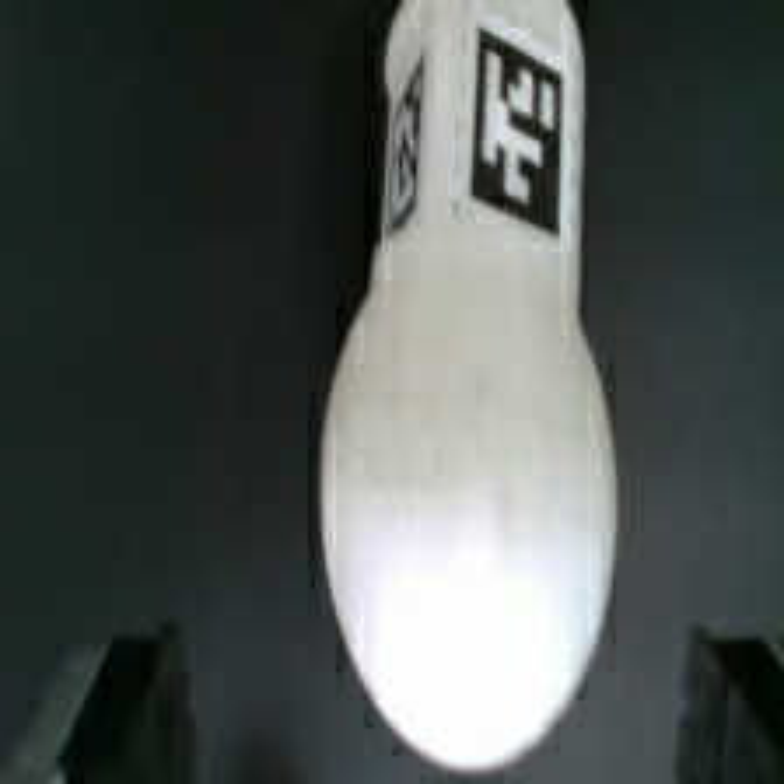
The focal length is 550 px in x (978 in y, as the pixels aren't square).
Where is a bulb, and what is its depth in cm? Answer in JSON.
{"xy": [470, 463], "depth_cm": 8.9}
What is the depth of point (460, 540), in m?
0.09
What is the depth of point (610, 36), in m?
0.16
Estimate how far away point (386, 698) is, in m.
0.10
